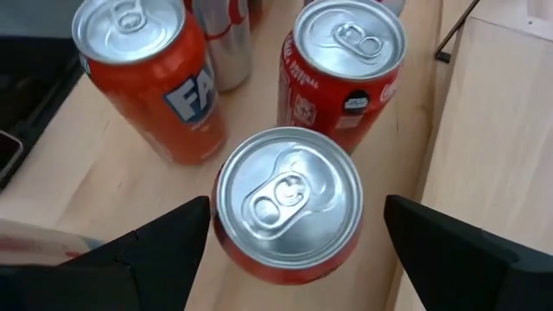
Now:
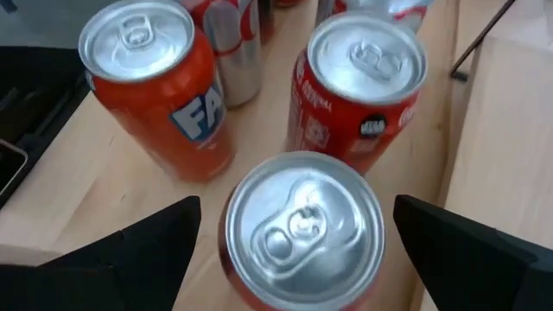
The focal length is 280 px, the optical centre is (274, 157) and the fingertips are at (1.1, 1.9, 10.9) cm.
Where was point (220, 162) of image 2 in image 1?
[213, 145]
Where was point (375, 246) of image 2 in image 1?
[354, 209]
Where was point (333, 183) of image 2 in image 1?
[315, 154]
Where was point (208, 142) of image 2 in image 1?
[201, 124]
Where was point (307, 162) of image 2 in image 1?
[292, 136]
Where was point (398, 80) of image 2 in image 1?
[380, 58]
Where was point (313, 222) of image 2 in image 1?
[298, 189]
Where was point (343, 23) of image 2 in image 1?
[328, 5]
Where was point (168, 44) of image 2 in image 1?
[159, 28]
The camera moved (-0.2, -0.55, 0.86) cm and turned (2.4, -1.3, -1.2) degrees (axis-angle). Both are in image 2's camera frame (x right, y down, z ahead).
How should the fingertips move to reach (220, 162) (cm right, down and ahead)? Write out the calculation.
Same point in image 1: (213, 145)
Lens distortion: small
Corrected for the turn = (213, 145) rotated by (-2.4, 1.3, 1.2) degrees = (220, 156)
Disparity in y = 156 - 162 = -6 px, too small to triangulate
Depth by eye: about 21.4 cm
Right of the camera = (x - centre x) * depth / focal length = (220 - 274) * 21.4 / 280 = -4.1 cm
Down from the camera = (y - centre y) * depth / focal length = (162 - 157) * 21.4 / 280 = 0.4 cm
From the fingertips = (right, down, depth) - fingertips = (-4.1, 0.4, 21.4) - (1.1, 1.9, 10.9) = (-5.2, -1.5, 10.5) cm
Between the fingers? no
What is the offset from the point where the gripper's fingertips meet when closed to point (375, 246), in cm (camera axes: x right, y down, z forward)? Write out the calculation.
Same point in image 1: (354, 209)
Lens distortion: small
Corrected for the turn = (354, 209) rotated by (-2.4, 1.3, 1.2) degrees = (360, 223)
Disparity in y = 223 - 246 = -23 px
Pixels from centre = 223 - 157 = 66 px
Depth = (focal length * move down - pixels from centre * move ahead) / disparity = (280 * (-0.55) - 66 * 0.86) / (-23) = (-154 - 56.76) / (-23) = -210.76 / (-23) = 9.2 cm
Right of the camera = (x - centre x) * depth / focal length = (375 - 274) * 9.2 / 280 = 3.3 cm
Down from the camera = (y - centre y) * depth / focal length = (246 - 157) * 9.2 / 280 = 2.9 cm
From the fingertips = (right, down, depth) - fingertips = (3.3, 2.9, 9.2) - (1.1, 1.9, 10.9) = (2.2, 1.0, -1.7) cm
Between the fingers? maybe
